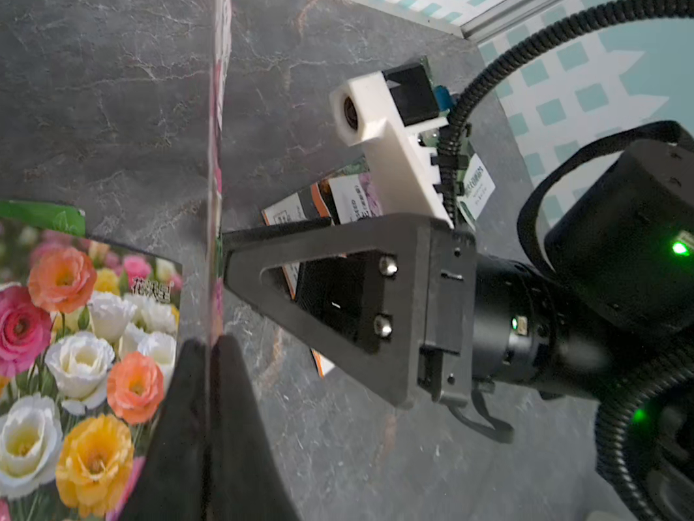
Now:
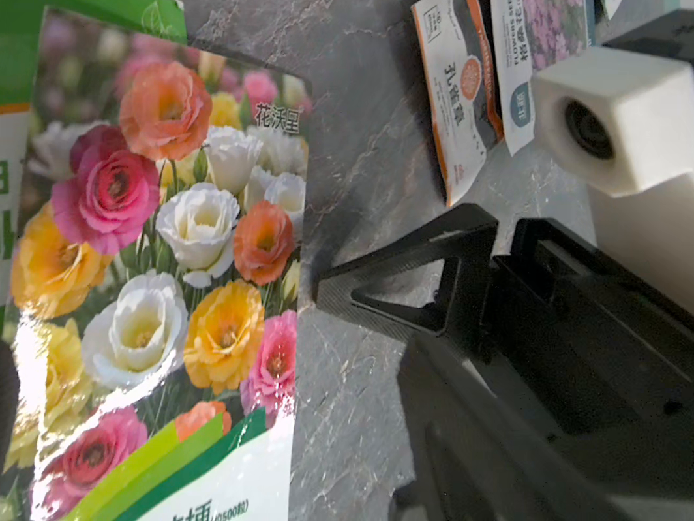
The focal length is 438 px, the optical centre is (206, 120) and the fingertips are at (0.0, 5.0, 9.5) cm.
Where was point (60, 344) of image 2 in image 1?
out of view
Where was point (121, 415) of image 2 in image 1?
out of view
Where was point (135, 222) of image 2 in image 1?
[30, 355]
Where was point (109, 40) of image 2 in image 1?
[27, 233]
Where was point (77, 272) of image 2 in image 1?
out of view
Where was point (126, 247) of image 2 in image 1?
[21, 373]
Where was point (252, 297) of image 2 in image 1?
[122, 433]
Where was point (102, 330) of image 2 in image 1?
out of view
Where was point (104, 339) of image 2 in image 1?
out of view
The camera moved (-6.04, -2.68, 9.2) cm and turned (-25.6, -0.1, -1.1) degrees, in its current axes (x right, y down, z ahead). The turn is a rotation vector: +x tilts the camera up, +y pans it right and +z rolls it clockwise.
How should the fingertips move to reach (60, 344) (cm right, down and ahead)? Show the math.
Match in image 1: out of view, so can't triangulate
Estimated depth ≈ 12.2 cm
Right of the camera ≈ -4.1 cm
Down from the camera ≈ 5.9 cm
Offset = (right, down, depth) − fingertips = (-4.1, 5.9, 12.2) − (0.0, 5.0, 9.5) = (-4.1, 0.9, 2.7) cm
Between the fingers? no
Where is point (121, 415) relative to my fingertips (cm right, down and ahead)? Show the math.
Match in image 1: out of view, so can't triangulate
Estimated depth ≈ 13.3 cm
Right of the camera ≈ -2.6 cm
Down from the camera ≈ 8.4 cm
Offset = (right, down, depth) − fingertips = (-2.6, 8.4, 13.3) − (0.0, 5.0, 9.5) = (-2.6, 3.4, 3.8) cm
Between the fingers? no
